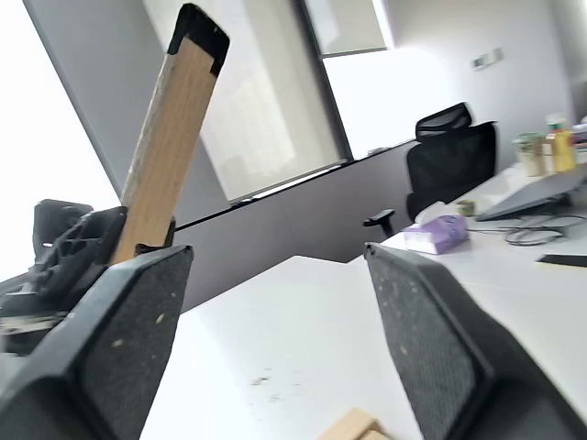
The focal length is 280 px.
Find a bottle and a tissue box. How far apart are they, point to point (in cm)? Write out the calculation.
Bottle: pixel (559, 137), depth: about 85.5 cm
Tissue box: pixel (443, 233), depth: about 67.1 cm
Offset across the image: about 55.7 cm
Depth offset = 85.5 - 67.1 = 18.4 cm
Distance = sqrt(offset across the image^2 + depth offset^2) = sqrt(55.7^2 + 18.4^2) = 58.7 cm
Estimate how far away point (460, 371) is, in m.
0.053
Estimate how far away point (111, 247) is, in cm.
18.7
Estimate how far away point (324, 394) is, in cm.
38.3
